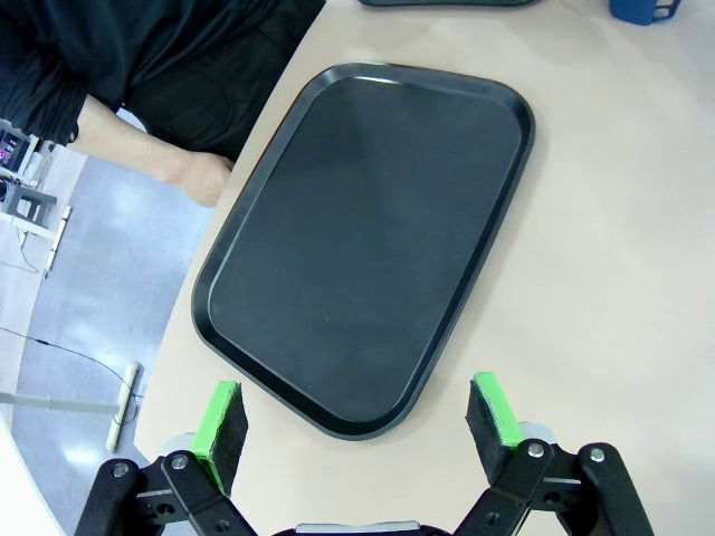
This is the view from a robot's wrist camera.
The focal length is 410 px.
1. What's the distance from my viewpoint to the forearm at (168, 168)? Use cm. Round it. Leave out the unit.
51
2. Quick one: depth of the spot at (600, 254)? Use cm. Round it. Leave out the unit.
27
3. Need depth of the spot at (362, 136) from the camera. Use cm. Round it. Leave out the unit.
39
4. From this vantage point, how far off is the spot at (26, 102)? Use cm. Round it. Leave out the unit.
34
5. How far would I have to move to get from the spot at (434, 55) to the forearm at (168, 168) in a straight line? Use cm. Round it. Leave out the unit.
38
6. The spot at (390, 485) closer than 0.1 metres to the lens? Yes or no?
No
